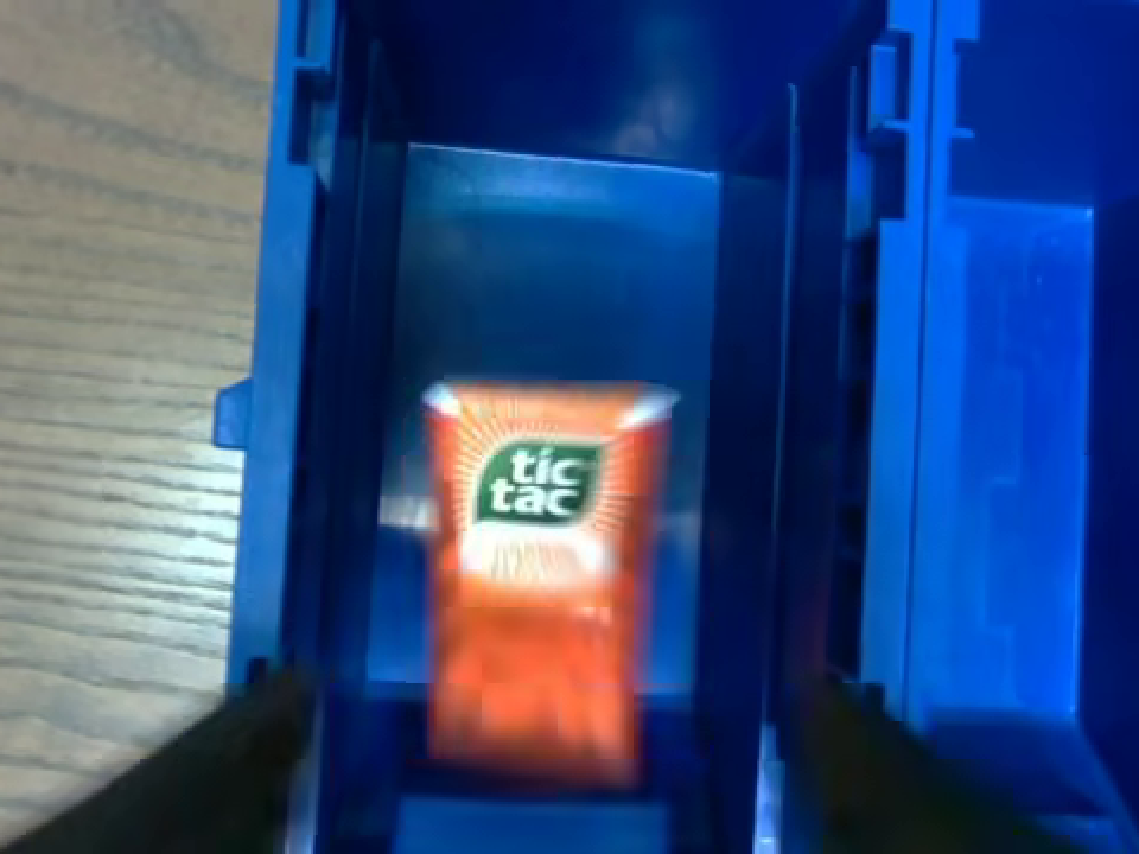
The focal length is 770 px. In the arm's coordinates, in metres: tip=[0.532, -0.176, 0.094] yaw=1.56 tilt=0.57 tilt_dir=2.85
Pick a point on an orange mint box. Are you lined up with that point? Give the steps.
Orange mint box: at (539, 584)
Spot straight below the gripper: (512, 634)
Gap right in the picture ≈ 0.005 m
Gap up in the picture ≈ 0.010 m
Picture right, in the arm's axes = (cos(yaw), sin(yaw)) = (cos(1.56), sin(1.56)) = (0.011, 1.000)
Picture up, in the arm's axes = (-sin(yaw), cos(yaw)) = (-1.000, 0.011)
Move = gap right × picture right + gap up × picture up = 0.005 × (0.011, 1.000) + 0.010 × (-1.000, 0.011) = (-0.010, 0.005) m
New position = tip + move = (0.532, -0.176) + (-0.010, 0.005) = (0.522, -0.171) m
Distance to move = √((-0.010)² + 0.005²) = 0.011 m
Lined up (within 0.02 m)? 0.011 < 0.02, so yes
